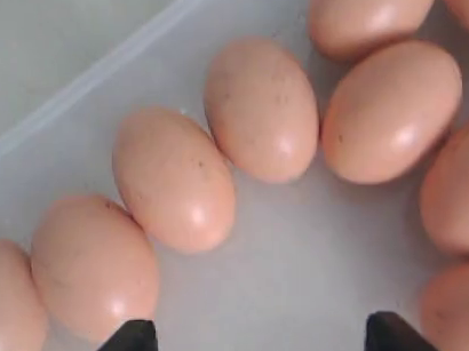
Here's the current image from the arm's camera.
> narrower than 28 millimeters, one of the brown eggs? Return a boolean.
False
